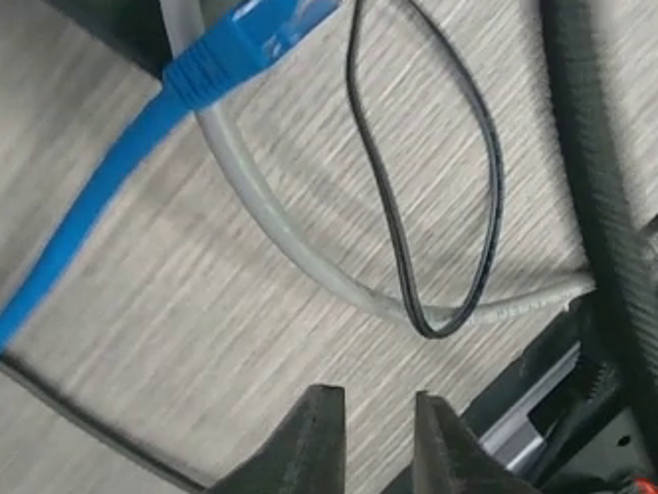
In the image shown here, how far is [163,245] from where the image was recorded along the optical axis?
0.664 ft

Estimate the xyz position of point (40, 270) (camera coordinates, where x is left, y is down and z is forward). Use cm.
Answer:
(6.7, 0.6, 18.8)

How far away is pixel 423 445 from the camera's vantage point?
0.111 metres

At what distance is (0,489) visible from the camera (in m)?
0.223

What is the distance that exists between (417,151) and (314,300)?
5.1 cm

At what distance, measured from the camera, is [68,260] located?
187 millimetres

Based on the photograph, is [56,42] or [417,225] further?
[417,225]

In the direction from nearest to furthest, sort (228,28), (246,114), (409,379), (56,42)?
(228,28) < (56,42) < (246,114) < (409,379)

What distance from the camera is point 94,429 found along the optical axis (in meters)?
0.220

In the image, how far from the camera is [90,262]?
0.653 feet

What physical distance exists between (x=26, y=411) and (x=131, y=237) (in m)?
0.059

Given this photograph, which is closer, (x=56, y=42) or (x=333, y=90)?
(x=56, y=42)

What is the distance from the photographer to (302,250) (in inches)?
7.54

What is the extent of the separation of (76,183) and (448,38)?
0.097m

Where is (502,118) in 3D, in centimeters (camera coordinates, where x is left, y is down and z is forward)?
(-4.8, -3.5, 21.4)

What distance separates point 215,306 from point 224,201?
0.103 ft

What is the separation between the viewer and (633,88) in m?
0.222

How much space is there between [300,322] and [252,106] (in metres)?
0.066

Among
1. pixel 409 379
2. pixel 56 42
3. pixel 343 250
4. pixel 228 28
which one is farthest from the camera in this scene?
pixel 409 379

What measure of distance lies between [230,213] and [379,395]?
85mm

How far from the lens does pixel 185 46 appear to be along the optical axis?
14.5 cm

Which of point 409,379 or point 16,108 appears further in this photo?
point 409,379

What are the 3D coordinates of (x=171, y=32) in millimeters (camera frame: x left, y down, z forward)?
(28, -38, 146)
